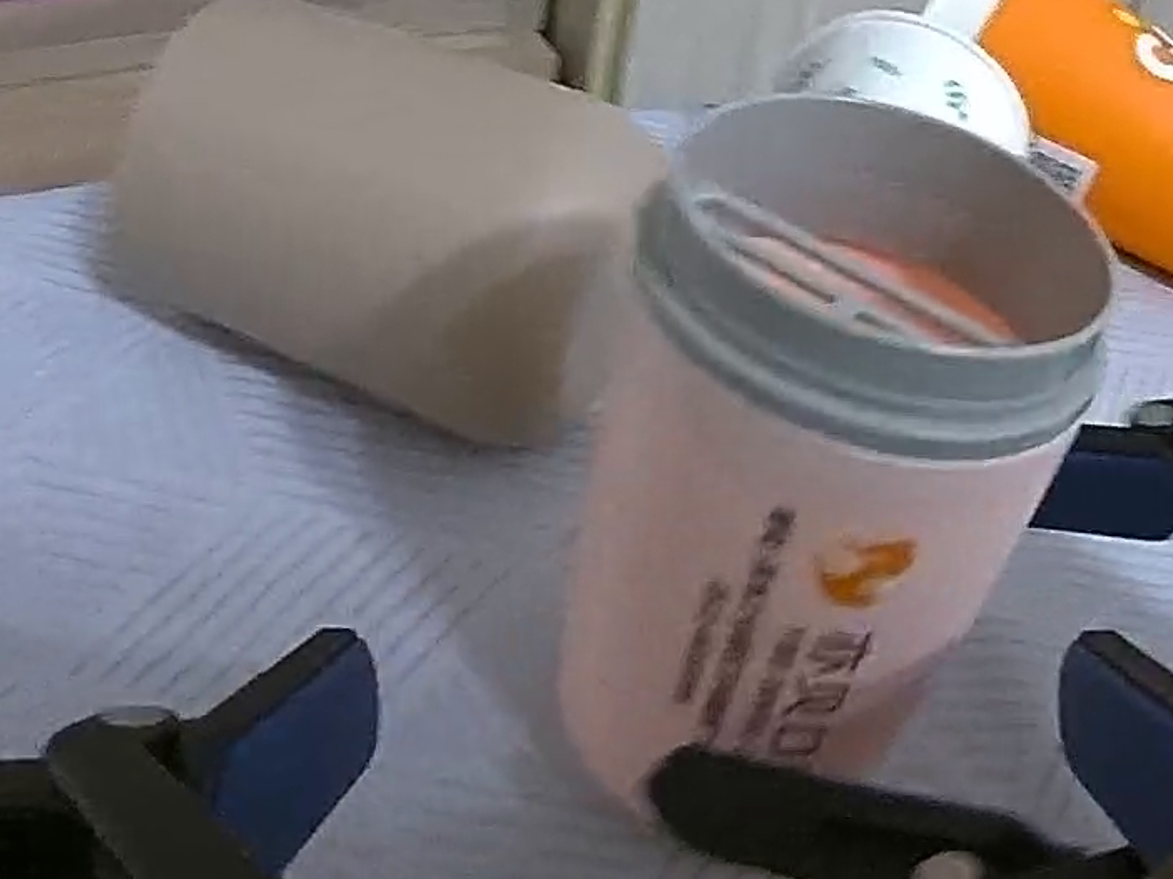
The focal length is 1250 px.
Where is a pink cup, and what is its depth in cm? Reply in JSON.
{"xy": [861, 355], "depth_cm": 13.4}
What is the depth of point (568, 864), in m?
0.196
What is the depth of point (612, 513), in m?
0.167
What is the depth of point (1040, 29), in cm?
36.7
